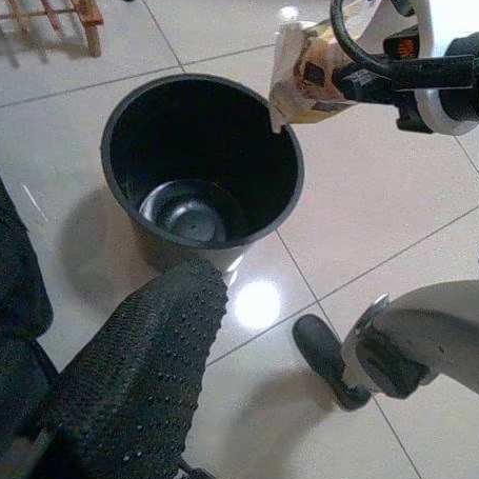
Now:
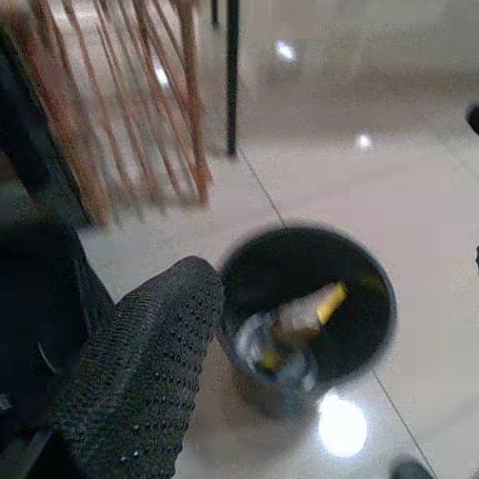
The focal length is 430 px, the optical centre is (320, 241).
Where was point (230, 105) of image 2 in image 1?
out of view
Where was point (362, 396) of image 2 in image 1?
[271, 262]
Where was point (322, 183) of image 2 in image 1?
[235, 41]
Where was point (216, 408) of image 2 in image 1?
[120, 272]
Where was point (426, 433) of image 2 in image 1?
[329, 293]
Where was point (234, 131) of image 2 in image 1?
out of view
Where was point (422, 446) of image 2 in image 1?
[324, 305]
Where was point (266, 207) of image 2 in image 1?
[171, 63]
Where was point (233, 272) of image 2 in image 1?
[131, 124]
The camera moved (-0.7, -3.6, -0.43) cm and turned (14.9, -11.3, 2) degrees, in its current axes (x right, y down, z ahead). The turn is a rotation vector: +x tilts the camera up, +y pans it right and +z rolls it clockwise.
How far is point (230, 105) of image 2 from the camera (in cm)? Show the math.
Same point in image 1: out of view, so can't triangulate
Depth by eye ≈ 87.7 cm
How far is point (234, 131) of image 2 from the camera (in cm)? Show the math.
Same point in image 1: out of view, so can't triangulate
Depth by eye ≈ 93.2 cm
